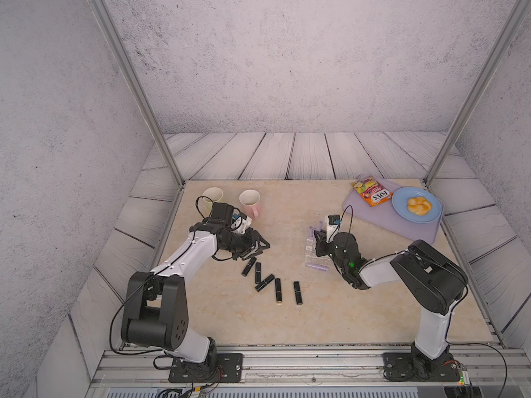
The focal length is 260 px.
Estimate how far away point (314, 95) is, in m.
0.96
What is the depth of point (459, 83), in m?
0.93
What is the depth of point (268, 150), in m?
1.14
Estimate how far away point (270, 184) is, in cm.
123.2
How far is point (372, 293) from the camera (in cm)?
88.7
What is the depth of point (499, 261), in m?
0.87
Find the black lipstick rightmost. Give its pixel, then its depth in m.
(298, 291), 0.882 m
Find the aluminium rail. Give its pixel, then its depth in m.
(258, 368), 0.759 m
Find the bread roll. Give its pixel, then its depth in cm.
(419, 205), 108.9 cm
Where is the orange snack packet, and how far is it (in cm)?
(374, 194), 113.5 cm
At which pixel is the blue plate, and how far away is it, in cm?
(413, 204), 109.7 cm
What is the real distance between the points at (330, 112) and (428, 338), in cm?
78.9
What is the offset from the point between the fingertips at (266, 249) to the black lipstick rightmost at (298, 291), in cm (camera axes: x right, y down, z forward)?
10.5, 14.3, 1.8
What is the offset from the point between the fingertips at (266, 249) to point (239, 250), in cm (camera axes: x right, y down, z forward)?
-7.2, -1.6, -9.0
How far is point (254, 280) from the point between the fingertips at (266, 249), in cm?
13.6
